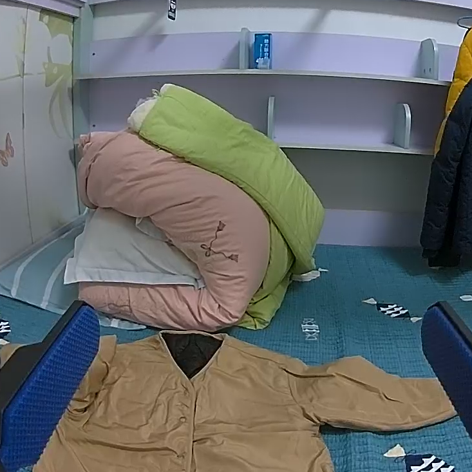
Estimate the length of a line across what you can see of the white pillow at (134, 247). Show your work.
Physical size ≈ 15.3 cm
Edges: (133, 283), (135, 222)
Size in the image = √((135 - 133)² + (283 - 222)²) = 61 px
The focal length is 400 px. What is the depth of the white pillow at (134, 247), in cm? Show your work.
Depth = focal length × physical size / size in the image = 400 × 15.3 / 61 = 100.3 cm
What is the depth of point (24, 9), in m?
1.002
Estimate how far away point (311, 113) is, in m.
1.358
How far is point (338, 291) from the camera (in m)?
1.153
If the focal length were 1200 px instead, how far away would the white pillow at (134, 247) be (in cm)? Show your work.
Depth = focal length × physical size / size in the image = 1200 × 15.3 / 61 = 301.0 cm
